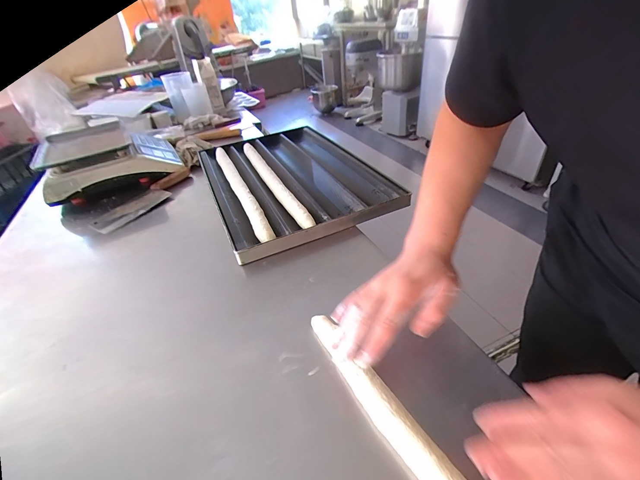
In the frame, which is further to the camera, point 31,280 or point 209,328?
point 31,280

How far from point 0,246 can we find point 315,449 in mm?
865

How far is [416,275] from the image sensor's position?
348 mm

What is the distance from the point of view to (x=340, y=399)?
1.190 feet

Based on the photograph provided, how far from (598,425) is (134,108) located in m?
1.78

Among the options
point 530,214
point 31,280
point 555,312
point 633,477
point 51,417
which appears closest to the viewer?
point 633,477

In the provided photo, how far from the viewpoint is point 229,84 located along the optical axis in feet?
6.03

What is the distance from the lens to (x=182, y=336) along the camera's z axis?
0.45 meters

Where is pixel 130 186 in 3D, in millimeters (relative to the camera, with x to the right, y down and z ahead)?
(-561, -158, 894)

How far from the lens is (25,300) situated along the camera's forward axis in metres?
0.56

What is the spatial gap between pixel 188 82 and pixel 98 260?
1.16 meters

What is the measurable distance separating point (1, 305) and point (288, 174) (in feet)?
2.11

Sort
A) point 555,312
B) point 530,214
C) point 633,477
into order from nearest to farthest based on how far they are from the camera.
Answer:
point 633,477
point 555,312
point 530,214

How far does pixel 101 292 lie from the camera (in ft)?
1.80

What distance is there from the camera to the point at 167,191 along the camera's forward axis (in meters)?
0.83

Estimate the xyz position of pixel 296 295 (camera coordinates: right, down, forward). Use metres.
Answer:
(-0.038, 0.092, 0.502)

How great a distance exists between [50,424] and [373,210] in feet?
1.95

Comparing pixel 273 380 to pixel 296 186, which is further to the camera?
pixel 296 186

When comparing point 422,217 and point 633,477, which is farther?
point 422,217

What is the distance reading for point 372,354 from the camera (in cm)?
32.0

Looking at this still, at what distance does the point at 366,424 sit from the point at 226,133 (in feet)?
3.82

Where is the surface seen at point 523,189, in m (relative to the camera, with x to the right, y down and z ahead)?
(1.489, -0.369, 2.211)

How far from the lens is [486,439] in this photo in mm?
269
